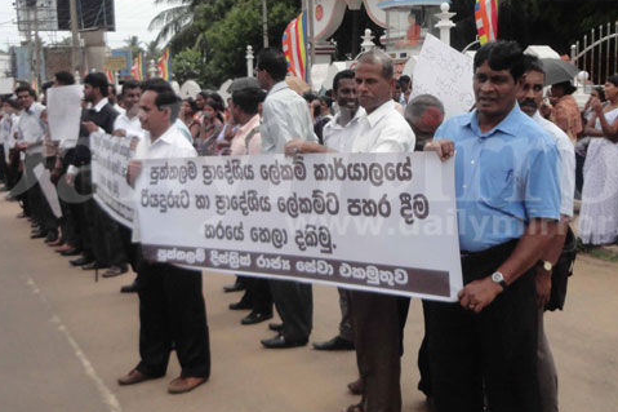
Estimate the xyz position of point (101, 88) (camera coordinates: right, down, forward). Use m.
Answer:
(-2.04, -1.15, 6.93)

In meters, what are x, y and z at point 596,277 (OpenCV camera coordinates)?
(2.54, 0.63, 6.27)

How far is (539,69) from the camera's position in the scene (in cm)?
331

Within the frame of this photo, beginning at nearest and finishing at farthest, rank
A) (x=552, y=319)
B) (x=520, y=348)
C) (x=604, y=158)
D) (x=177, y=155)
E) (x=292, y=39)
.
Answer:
(x=520, y=348), (x=177, y=155), (x=552, y=319), (x=604, y=158), (x=292, y=39)

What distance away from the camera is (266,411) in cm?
390

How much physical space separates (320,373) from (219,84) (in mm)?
27031

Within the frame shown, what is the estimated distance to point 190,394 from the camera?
415 centimetres

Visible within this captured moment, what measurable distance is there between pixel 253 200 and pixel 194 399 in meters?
1.27

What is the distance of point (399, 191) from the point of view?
296 centimetres

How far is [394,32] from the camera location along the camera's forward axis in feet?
59.7

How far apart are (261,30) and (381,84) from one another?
25.9 m

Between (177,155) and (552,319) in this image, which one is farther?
(552,319)

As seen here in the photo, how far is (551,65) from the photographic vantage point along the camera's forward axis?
4381 millimetres

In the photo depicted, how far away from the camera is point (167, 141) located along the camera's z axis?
13.5ft

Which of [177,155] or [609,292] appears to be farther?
[609,292]

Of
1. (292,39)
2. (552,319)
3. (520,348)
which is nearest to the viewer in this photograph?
(520,348)

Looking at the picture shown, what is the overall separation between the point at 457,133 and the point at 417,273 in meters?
0.60

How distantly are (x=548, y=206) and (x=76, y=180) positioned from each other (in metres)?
6.10

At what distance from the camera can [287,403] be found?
4.00 meters

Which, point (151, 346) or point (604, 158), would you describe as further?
point (604, 158)

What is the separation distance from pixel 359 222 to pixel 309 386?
1.48 metres

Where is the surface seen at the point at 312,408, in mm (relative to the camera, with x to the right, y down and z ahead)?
(21, 1112, 3921)

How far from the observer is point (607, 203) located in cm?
701
